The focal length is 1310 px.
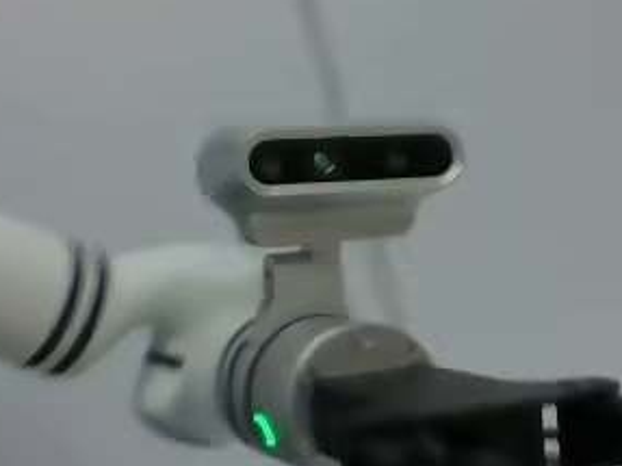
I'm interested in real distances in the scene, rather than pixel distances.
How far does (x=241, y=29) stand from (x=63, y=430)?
281 mm

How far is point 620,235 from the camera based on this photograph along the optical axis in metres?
0.874

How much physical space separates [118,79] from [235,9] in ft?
0.285

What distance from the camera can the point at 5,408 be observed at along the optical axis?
33.24 inches

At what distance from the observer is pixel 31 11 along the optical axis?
83.4 centimetres

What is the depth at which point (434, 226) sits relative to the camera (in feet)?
2.840

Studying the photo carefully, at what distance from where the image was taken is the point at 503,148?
2.837 ft

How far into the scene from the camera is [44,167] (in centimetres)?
84.1

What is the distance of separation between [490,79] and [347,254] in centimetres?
14.9

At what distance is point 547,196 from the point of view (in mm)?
869

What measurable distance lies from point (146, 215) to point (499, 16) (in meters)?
0.265

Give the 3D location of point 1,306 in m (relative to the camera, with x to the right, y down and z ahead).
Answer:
(-0.121, 0.029, 0.521)

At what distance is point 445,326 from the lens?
0.872 meters

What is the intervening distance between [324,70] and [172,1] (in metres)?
0.106

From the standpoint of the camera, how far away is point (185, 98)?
0.845m

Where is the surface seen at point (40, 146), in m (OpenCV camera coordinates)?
(-0.171, -0.055, 0.840)

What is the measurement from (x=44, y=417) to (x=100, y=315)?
325 millimetres

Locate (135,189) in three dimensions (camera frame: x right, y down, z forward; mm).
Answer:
(-112, -28, 846)
